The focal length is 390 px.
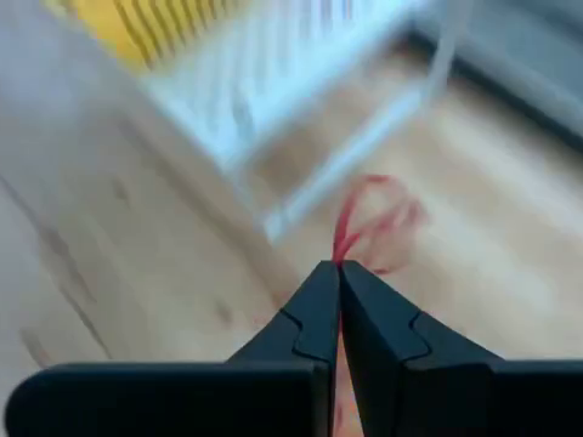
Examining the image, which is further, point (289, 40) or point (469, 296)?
point (469, 296)

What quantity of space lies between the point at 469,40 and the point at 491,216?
6.62 inches

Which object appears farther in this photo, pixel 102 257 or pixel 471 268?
pixel 102 257

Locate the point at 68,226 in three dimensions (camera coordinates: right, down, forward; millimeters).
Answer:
(-187, 7, 339)

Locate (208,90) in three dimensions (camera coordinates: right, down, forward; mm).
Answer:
(-41, -64, 198)

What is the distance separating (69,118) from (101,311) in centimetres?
19.2

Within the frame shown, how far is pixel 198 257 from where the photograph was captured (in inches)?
12.39

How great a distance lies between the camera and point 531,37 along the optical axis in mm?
343

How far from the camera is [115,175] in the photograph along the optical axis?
0.35m

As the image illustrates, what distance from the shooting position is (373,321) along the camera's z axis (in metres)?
0.07

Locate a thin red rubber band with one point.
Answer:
(374, 231)

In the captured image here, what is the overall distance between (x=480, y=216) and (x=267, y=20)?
0.21 m

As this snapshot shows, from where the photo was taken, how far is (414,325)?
0.225ft

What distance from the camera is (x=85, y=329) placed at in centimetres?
30.6

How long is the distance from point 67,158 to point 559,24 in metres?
0.46

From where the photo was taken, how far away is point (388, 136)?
0.33 meters

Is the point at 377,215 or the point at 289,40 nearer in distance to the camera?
the point at 289,40

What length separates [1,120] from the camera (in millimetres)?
390
